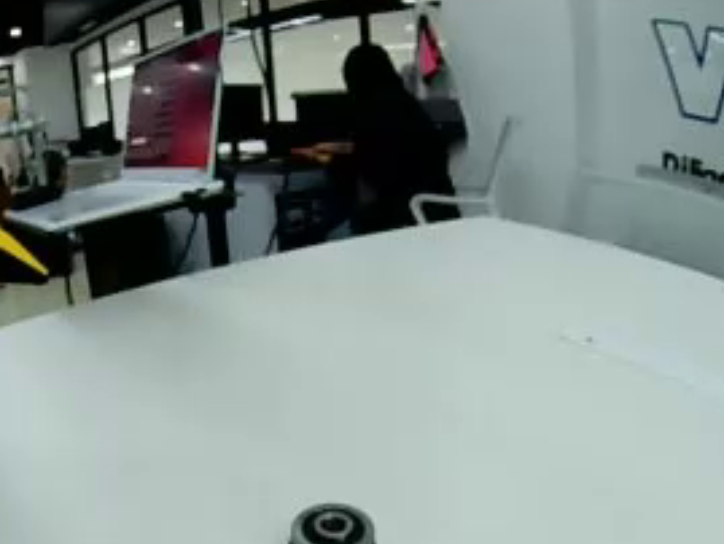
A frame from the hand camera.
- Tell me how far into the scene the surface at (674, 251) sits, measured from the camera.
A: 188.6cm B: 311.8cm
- A
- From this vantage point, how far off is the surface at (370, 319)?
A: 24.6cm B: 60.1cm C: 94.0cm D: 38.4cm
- B
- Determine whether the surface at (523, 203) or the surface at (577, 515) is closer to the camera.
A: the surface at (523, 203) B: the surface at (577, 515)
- B
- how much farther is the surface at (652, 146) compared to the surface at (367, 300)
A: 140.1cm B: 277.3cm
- A
